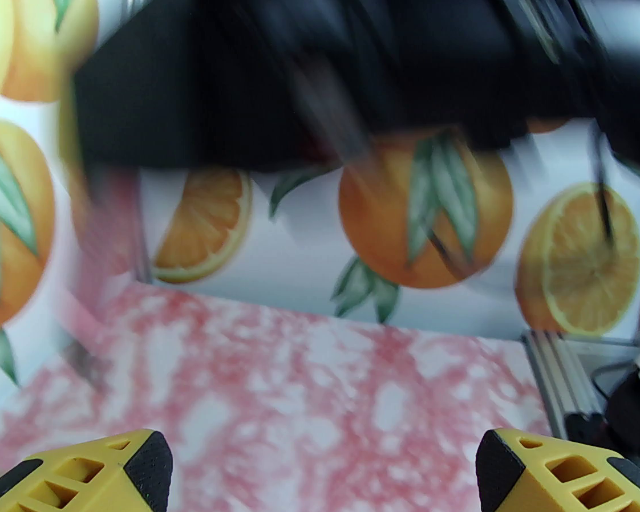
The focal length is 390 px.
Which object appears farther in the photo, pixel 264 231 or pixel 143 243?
pixel 143 243

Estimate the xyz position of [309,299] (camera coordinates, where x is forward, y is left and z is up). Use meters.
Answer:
(0.664, 0.018, -0.075)

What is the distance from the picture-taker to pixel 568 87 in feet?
0.227

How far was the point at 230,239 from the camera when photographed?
0.650m

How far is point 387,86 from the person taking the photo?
0.072 m

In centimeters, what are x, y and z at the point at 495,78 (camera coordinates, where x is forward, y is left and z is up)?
(7.0, -3.8, 3.9)

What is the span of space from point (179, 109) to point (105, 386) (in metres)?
0.470

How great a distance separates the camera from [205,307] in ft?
2.014

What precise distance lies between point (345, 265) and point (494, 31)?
56.6 centimetres

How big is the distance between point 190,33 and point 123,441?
0.096 m

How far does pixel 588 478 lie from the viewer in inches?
2.13

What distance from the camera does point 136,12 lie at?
0.067 meters

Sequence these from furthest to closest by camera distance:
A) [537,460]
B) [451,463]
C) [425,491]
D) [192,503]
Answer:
1. [451,463]
2. [425,491]
3. [192,503]
4. [537,460]

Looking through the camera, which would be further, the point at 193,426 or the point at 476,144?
the point at 193,426

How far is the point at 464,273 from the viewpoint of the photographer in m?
0.588

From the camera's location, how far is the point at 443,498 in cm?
31.3

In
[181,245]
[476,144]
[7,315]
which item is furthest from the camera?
[181,245]

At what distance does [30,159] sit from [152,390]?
0.357m

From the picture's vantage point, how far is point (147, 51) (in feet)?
0.223

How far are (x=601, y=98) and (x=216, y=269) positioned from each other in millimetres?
665

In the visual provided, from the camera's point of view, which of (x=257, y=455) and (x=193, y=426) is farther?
(x=193, y=426)

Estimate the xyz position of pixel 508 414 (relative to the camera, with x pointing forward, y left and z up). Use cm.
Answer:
(42.1, -24.4, -20.3)

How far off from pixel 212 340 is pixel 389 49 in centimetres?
52.2
